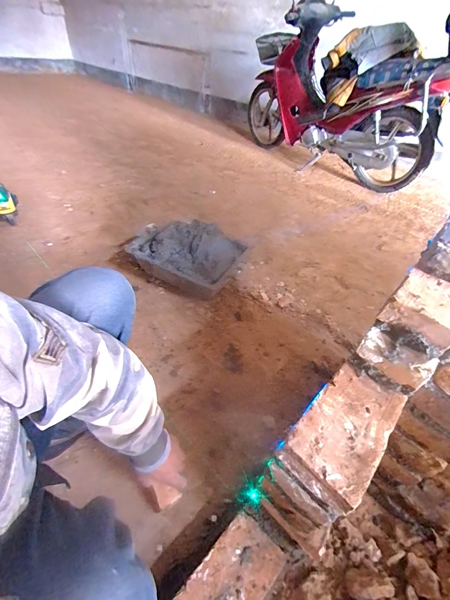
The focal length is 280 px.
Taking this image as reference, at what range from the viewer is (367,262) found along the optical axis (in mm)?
1468

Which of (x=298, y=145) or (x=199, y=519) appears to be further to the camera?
(x=298, y=145)

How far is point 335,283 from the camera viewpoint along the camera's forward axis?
1.282m

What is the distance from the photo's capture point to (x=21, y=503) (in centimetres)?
26.9

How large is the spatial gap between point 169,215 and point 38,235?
0.662 meters

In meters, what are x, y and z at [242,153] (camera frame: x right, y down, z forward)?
(0.149, -1.282, 2.445)

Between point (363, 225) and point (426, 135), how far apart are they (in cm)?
72.9

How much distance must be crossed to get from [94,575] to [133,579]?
0.037 meters

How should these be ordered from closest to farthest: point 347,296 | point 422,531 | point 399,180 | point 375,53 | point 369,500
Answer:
point 422,531 → point 369,500 → point 347,296 → point 375,53 → point 399,180

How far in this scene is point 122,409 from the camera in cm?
40.6

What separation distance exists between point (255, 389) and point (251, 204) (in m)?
1.324

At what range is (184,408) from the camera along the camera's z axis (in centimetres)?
78.8

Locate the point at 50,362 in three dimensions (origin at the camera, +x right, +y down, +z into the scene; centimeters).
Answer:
(-15.9, 5.7, 25.4)

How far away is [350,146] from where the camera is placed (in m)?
2.121

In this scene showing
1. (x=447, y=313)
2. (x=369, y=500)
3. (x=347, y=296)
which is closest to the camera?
(x=447, y=313)

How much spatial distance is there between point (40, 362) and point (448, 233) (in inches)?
23.88

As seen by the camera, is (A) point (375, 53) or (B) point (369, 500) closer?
(B) point (369, 500)

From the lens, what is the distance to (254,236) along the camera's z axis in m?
1.497

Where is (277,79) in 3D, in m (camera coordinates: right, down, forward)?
(0.410, -1.730, 2.197)

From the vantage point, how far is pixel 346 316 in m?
1.124

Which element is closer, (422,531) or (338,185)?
(422,531)

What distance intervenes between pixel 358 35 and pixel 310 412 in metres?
2.336

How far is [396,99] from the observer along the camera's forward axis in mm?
1780
